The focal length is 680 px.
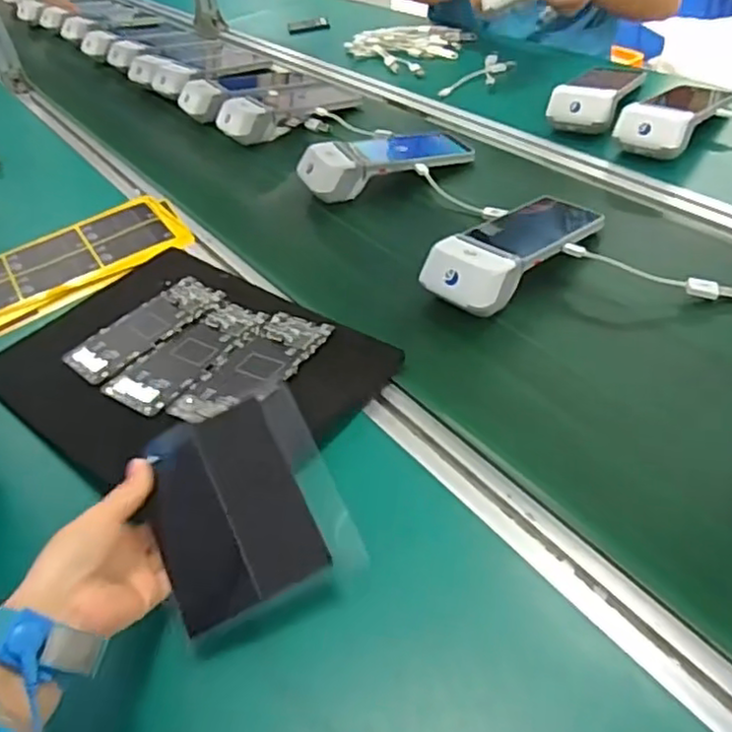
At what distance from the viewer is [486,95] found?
107.2 centimetres

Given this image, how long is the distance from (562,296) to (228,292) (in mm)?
341

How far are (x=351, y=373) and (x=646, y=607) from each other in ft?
0.94

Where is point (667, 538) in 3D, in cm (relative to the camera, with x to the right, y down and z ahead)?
(21.1, 11.9, 49.2)

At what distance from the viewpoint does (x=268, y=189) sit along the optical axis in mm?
914

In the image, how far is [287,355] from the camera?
618 mm

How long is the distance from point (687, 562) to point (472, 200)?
1.656 ft

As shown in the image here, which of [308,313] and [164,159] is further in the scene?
[164,159]

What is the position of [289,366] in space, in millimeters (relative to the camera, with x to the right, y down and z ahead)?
(-68, -1, 604)

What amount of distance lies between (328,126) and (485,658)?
32.08 inches

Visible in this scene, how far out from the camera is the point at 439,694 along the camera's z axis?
0.42 metres

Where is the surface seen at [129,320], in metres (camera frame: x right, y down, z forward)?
(-0.242, -0.048, 0.695)

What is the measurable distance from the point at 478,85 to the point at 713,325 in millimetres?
645

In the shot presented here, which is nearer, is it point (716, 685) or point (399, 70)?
point (716, 685)

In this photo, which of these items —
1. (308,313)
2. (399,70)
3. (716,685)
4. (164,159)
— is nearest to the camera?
(716,685)

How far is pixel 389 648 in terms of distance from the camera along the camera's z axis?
43.9 cm

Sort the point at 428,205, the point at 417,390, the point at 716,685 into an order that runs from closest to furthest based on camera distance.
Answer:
the point at 716,685 → the point at 417,390 → the point at 428,205

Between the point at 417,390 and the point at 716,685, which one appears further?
the point at 417,390

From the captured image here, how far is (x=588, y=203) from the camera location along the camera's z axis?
2.600ft

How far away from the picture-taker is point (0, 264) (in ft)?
2.69

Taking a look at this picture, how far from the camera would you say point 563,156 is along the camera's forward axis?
35.29 inches

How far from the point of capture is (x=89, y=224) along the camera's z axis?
2.847 feet

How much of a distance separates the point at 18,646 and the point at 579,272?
22.38 inches
